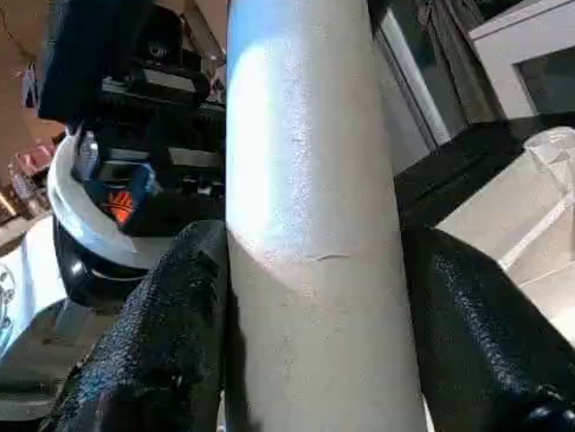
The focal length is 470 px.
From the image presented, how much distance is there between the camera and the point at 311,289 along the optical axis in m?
0.09

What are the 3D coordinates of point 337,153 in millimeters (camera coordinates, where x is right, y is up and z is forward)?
(11, 13, 100)

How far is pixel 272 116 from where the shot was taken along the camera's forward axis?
0.339 ft

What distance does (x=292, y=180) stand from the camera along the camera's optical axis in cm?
9.8

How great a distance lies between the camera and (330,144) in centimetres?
10.0

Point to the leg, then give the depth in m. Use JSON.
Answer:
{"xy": [307, 206], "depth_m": 0.096}

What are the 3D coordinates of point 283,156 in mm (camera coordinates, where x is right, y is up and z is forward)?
(-1, 13, 100)

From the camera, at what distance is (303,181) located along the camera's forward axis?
9.8cm

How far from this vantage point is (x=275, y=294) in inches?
3.61

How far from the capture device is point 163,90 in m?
0.19

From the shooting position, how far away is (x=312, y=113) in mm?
102
